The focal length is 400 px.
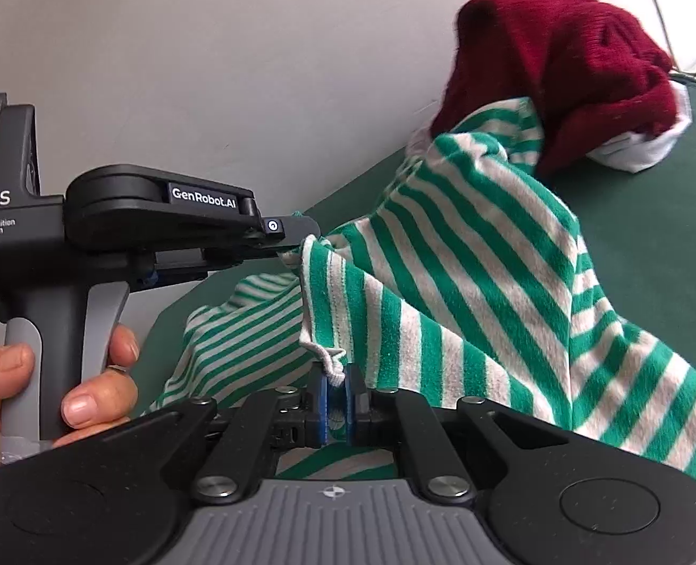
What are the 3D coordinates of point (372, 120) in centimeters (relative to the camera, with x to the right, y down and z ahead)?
(3.2, -20.8, 48.0)

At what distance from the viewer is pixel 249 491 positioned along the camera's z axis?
56 mm

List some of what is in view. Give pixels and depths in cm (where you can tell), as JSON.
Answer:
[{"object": "white garment", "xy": [642, 145], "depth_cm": 18.8}, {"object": "green-and-white striped garment", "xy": [466, 268]}, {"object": "green cloth-covered table", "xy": [679, 225]}, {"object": "dark red knit sweater", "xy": [556, 66]}]

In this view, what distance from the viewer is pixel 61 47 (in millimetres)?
365

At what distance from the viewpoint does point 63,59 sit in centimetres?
37.6

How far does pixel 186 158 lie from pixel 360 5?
303mm

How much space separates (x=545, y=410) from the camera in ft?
0.406

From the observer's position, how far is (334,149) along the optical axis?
497 mm

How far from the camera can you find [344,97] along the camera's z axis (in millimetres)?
461

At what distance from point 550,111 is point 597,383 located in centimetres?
17.8

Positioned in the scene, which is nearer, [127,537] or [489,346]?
[127,537]

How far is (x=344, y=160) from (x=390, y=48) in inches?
6.35

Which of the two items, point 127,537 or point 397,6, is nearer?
point 127,537

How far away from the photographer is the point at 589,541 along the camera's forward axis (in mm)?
39

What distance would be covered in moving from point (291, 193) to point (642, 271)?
1.457ft

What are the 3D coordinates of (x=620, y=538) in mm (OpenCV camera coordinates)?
(39, 37, 37)

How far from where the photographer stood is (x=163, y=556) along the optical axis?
0.126ft

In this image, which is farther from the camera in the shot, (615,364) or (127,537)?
(615,364)
